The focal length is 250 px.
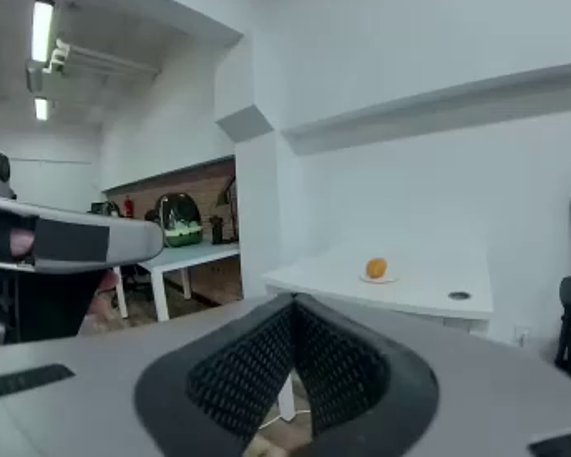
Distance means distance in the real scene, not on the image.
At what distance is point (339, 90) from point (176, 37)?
2.522 meters

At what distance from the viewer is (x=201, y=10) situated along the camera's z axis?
106.9 centimetres

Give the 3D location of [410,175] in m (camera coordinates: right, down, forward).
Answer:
(0.613, -0.241, 1.119)

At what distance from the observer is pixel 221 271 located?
2293mm

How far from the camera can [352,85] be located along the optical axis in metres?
1.070

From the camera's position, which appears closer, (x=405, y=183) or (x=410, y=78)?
(x=410, y=78)

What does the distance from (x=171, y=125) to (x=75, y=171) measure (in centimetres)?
413.7

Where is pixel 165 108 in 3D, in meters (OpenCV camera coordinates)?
(-1.412, -1.305, 2.515)

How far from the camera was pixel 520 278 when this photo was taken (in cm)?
86.8

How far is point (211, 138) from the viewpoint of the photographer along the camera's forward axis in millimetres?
1945

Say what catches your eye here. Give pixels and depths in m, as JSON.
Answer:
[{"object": "food", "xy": [379, 268], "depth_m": 0.880}]

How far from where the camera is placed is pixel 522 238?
2.760ft

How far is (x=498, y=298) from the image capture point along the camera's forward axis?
94.3cm

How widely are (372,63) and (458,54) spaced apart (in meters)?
0.405

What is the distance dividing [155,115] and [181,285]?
6.763 ft

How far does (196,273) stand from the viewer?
8.567 ft

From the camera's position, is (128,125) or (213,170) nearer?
(213,170)

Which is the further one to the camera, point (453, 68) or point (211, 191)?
point (211, 191)
